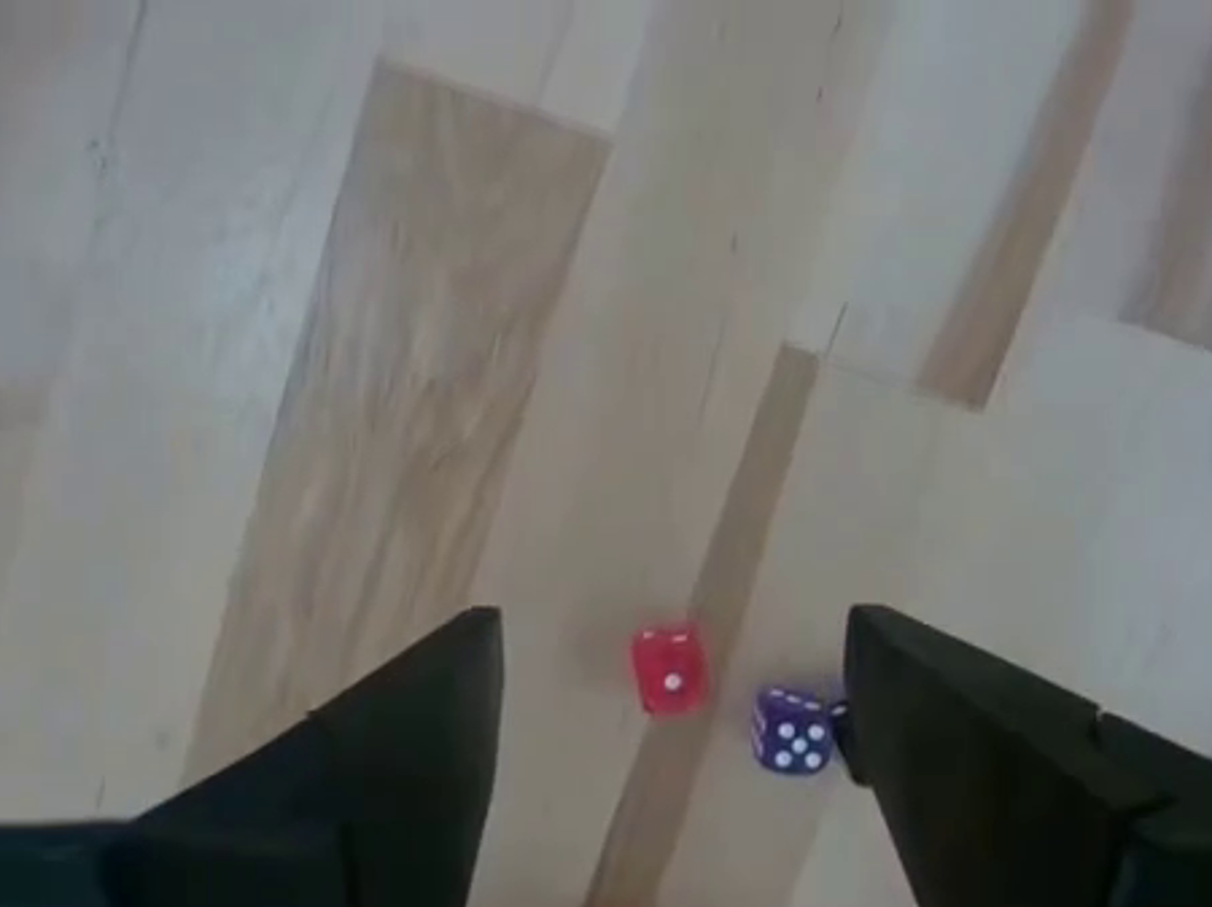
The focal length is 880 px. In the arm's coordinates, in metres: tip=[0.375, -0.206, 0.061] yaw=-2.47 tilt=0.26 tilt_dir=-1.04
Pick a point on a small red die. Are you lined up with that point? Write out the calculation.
Small red die: pixel (669, 663)
Going straight down, the gripper lands at: (645, 557)
Gap right in the picture ≈ 0.004 m
Gap up in the picture ≈ -0.020 m
Picture right, in the arm's axes = (cos(yaw), sin(yaw)) = (cos(-2.47), sin(-2.47)) = (-0.783, -0.622)
Picture up, in the arm's axes = (-sin(yaw), cos(yaw)) = (0.622, -0.783)
Move = gap right · picture right + gap up · picture up = 0.004 · (-0.783, -0.622) + (-0.020) · (0.622, -0.783) = (-0.016, 0.013) m
New position = tip + move = (0.375, -0.206) + (-0.016, 0.013) = (0.359, -0.193) m
Distance to move = √((-0.016)² + 0.013²) = 0.021 m
Lined up (within 0.02 m)? 0.021 ≥ 0.02, so no
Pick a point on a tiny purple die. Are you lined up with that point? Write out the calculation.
Tiny purple die: pixel (790, 722)
Going straight down, the gripper lands at: (645, 557)
Gap right in the picture ≈ 0.028 m
Gap up in the picture ≈ -0.032 m
Picture right, in the arm's axes = (cos(yaw), sin(yaw)) = (cos(-2.47), sin(-2.47)) = (-0.783, -0.622)
Picture up, in the arm's axes = (-sin(yaw), cos(yaw)) = (0.622, -0.783)
Move = gap right · picture right + gap up · picture up = 0.028 · (-0.783, -0.622) + (-0.032) · (0.622, -0.783) = (-0.042, 0.008) m
New position = tip + move = (0.375, -0.206) + (-0.042, 0.008) = (0.333, -0.198) m
Distance to move = √((-0.042)² + 0.008²) = 0.043 m
Lined up (within 0.02 m)? 0.043 ≥ 0.02, so no
